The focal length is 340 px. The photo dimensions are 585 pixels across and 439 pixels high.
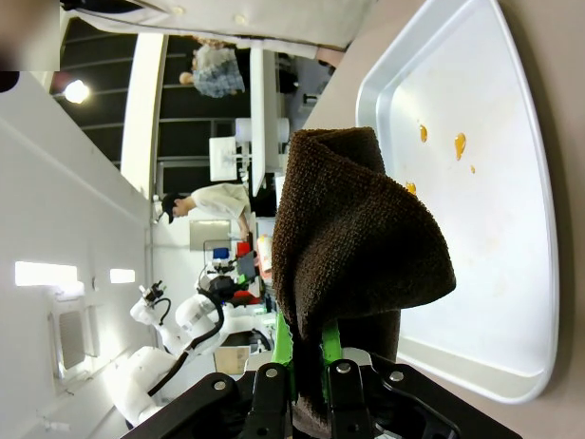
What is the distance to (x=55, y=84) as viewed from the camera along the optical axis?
4959 mm

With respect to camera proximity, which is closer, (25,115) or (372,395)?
(372,395)

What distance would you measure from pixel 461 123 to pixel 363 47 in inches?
11.18

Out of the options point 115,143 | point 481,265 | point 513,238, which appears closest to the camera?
point 513,238

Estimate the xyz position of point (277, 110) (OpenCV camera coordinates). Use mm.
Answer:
(-92, -677, 2087)

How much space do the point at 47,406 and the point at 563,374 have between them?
287.7cm

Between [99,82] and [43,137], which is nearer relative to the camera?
[43,137]

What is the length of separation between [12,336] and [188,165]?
14.795 ft

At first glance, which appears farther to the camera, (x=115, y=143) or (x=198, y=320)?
(x=115, y=143)

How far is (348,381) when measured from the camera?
92 millimetres

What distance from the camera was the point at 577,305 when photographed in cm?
16.5

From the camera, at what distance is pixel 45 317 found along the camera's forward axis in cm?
211.3

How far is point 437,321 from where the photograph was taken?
1.098 feet

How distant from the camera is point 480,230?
0.273m

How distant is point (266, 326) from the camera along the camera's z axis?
2401 mm

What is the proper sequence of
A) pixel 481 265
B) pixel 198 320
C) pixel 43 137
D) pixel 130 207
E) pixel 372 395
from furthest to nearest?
1. pixel 130 207
2. pixel 43 137
3. pixel 198 320
4. pixel 481 265
5. pixel 372 395

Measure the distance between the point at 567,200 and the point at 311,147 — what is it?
0.609 ft

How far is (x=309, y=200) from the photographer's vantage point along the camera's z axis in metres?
0.118

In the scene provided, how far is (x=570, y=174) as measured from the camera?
174 millimetres

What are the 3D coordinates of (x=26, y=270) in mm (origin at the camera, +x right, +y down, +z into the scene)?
(-1912, 349, 1946)

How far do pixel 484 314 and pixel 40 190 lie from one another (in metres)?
2.938

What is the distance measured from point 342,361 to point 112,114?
20.713 feet

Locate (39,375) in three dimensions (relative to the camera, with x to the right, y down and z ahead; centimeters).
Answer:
(-183.5, 111.1, 183.7)
